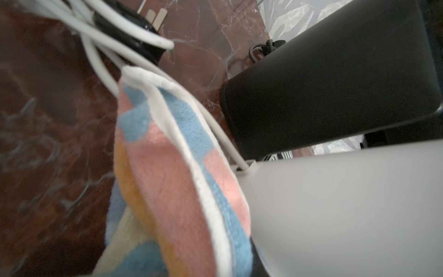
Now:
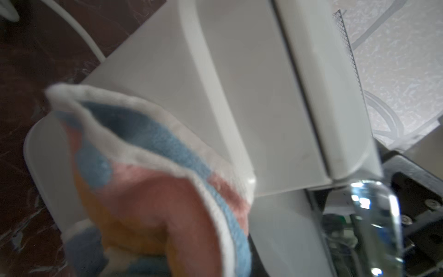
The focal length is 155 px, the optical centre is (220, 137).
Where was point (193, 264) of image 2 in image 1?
moved
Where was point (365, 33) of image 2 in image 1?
out of view
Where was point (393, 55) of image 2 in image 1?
out of view
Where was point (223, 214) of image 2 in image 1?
moved
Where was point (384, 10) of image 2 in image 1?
out of view
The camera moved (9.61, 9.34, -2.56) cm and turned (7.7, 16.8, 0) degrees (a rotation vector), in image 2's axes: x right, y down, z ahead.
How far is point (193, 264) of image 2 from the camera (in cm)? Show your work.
In image 1: it moved, so can't triangulate
Depth by eye ≈ 4.9 cm
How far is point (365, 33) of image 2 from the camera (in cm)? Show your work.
In image 1: out of view, so can't triangulate
Depth by eye ≈ 44.1 cm
